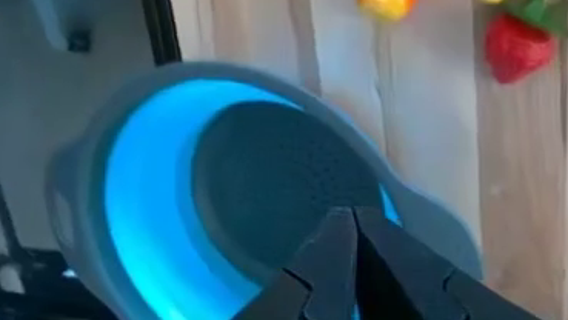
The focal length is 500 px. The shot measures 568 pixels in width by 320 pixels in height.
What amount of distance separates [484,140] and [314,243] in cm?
21.0

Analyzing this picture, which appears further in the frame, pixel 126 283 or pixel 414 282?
pixel 126 283

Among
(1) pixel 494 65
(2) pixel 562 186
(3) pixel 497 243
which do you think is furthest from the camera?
(3) pixel 497 243

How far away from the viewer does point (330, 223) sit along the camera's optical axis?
9.4 cm

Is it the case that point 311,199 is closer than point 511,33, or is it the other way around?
point 511,33

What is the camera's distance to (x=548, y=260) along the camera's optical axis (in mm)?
272

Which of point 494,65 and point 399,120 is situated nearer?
point 494,65

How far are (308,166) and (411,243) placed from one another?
0.226 meters

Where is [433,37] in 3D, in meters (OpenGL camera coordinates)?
(0.080, 0.065, -0.258)

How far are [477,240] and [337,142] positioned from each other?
10.0 centimetres

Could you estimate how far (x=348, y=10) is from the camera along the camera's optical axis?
0.892 ft

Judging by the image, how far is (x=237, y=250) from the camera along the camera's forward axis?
0.349 m

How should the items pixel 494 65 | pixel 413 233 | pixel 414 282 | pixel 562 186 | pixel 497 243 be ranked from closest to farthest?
pixel 414 282
pixel 413 233
pixel 494 65
pixel 562 186
pixel 497 243

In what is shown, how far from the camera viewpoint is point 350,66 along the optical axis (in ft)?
0.928

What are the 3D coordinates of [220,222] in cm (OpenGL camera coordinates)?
(-4.3, -4.3, -34.9)

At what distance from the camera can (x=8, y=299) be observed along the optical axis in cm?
48.1

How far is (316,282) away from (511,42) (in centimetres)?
19.1

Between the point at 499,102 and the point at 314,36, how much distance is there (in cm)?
10.9

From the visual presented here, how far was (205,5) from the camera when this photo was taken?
1.013 feet

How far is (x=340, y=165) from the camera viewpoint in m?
0.299

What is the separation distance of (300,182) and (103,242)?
0.404ft

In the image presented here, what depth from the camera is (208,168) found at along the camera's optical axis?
33.8 cm

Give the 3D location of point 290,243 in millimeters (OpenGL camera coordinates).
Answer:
(5, -56, -335)
